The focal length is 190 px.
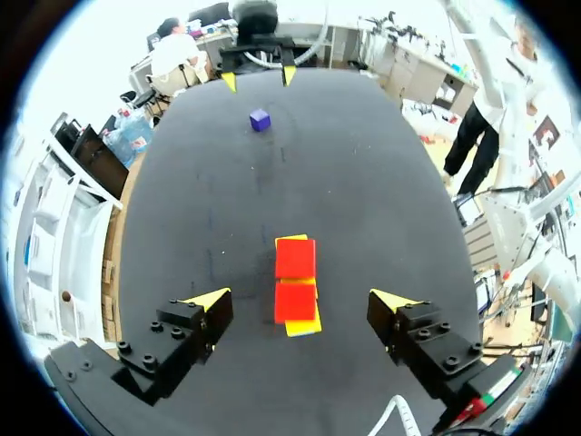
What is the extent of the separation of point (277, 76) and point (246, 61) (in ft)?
5.327

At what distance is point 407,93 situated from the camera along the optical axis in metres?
1.301

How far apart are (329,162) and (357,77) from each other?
1.398 ft

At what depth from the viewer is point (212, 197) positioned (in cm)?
29.8

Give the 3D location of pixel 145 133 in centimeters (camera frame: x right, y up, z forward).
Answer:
(-150.4, 87.4, 126.4)

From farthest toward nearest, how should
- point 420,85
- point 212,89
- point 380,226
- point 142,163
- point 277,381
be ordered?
point 420,85 → point 212,89 → point 142,163 → point 380,226 → point 277,381

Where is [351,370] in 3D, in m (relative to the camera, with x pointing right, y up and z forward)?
(0.074, -0.208, 0.203)

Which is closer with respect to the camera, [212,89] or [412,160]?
[412,160]

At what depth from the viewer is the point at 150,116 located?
4.673ft

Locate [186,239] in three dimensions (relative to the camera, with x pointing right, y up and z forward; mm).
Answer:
(-181, -27, 269)

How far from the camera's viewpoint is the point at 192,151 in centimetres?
34.0

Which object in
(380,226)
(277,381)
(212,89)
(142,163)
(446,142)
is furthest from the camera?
(446,142)

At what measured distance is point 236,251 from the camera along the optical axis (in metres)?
0.266

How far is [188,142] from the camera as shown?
1.153ft

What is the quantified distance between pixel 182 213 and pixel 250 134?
20.4 cm

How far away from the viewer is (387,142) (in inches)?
14.19

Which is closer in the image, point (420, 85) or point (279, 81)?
point (279, 81)

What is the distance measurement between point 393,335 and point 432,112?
2181mm

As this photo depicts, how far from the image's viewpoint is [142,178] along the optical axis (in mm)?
316

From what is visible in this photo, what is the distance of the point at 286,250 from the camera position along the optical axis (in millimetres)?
146

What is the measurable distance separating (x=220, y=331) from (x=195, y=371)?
22.7 cm

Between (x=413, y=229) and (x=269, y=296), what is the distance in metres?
0.256

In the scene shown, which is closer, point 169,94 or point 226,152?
point 226,152
